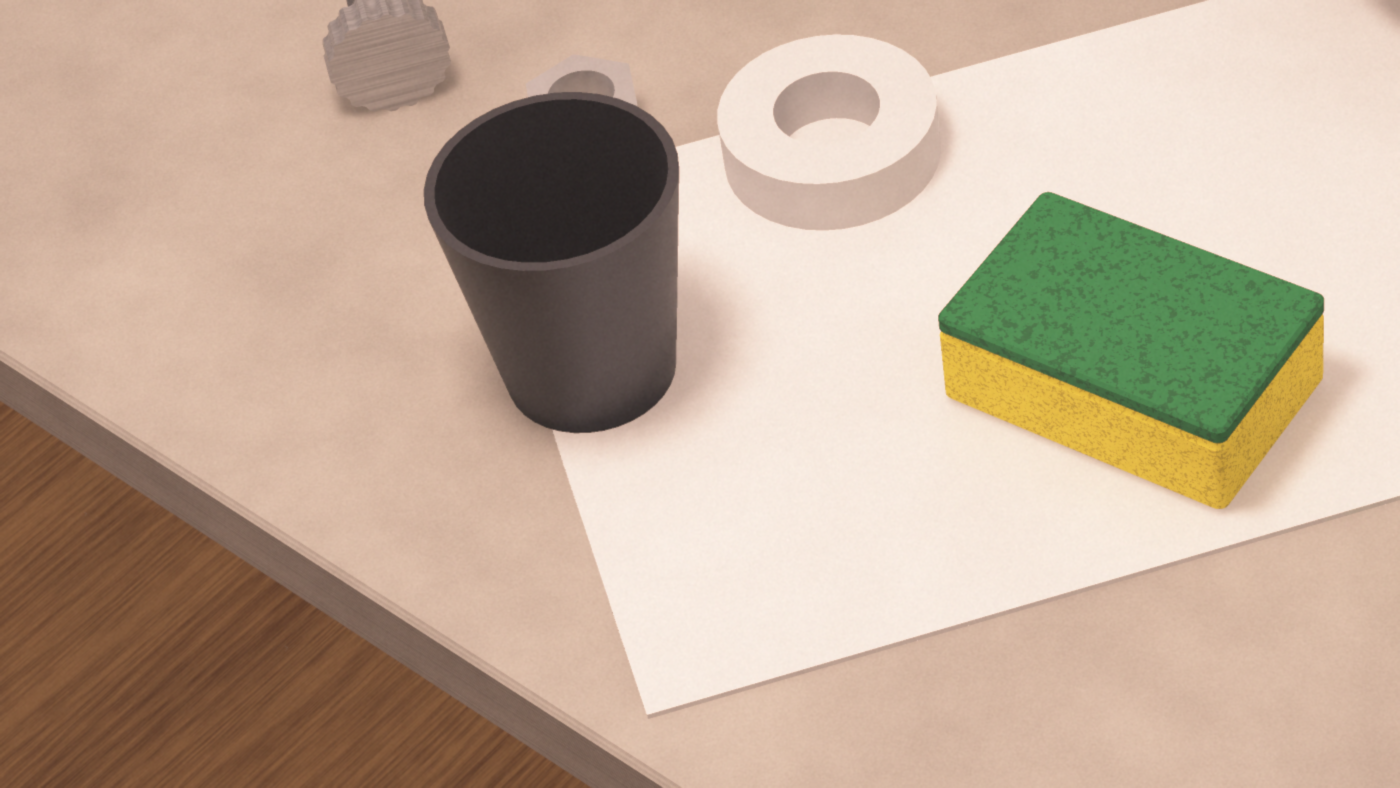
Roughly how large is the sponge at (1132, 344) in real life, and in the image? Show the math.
True size ≈ 9.6 cm
Opposite edges: (970, 277), (1296, 413)
Apparent size = √((1296 − 970)² + (413 − 277)²) = 353 px
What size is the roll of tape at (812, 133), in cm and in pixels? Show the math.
True size ≈ 6.4 cm
Opposite edges: (721, 144), (938, 120)
Apparent size = √((938 − 721)² + (144 − 120)²) = 218 px
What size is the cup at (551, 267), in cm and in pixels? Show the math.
True size ≈ 9.4 cm
Opposite edges: (551, 93), (551, 428)
Apparent size = 428 − 93 = 335 px
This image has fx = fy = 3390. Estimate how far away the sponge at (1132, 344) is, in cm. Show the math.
Distance = focal length × true size / apparent size = 3390 × 9.6 / 353 = 92.2 cm
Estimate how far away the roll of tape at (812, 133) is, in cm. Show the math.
Distance = focal length × true size / apparent size = 3390 × 6.4 / 218 = 99.5 cm
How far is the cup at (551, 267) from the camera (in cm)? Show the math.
Distance = focal length × true size / apparent size = 3390 × 9.4 / 335 = 95.1 cm
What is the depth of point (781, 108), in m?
1.018
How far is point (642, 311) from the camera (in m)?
0.922
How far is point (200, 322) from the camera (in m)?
1.007
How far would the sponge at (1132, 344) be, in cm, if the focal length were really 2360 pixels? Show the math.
Distance = focal length × true size / apparent size = 2360 × 9.6 / 353 = 64.2 cm
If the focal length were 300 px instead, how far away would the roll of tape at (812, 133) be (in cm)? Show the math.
Distance = focal length × true size / apparent size = 300 × 6.4 / 218 = 8.8 cm
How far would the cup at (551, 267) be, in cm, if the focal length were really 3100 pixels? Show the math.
Distance = focal length × true size / apparent size = 3100 × 9.4 / 335 = 87.0 cm
